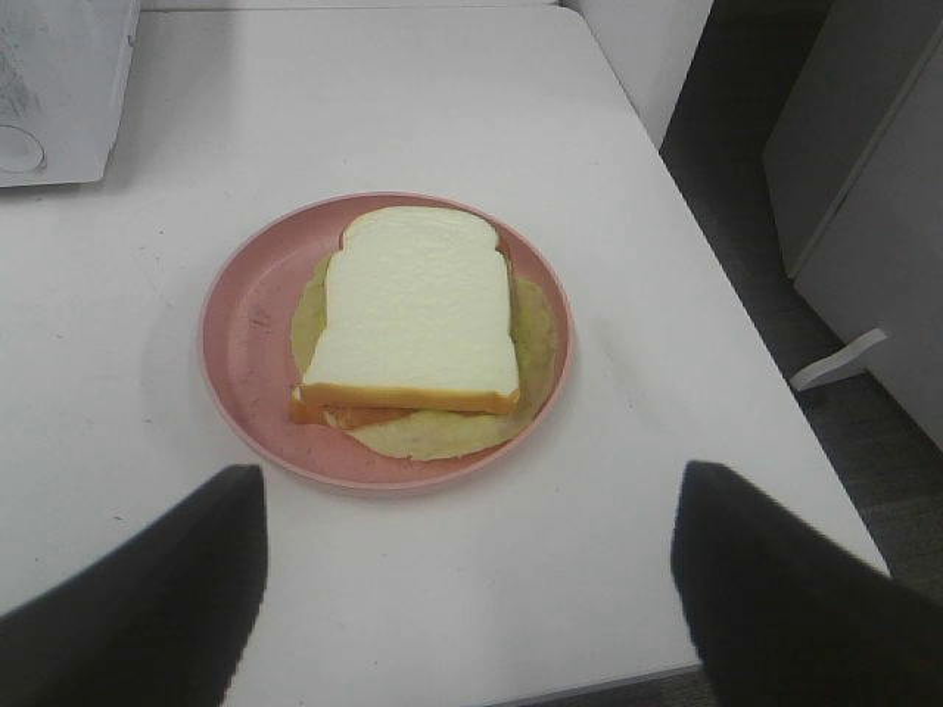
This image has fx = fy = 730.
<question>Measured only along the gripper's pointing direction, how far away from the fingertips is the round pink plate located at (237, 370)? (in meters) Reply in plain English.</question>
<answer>0.274 meters forward.</answer>
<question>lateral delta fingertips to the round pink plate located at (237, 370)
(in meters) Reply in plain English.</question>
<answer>Should be 0.123 meters to the left.</answer>
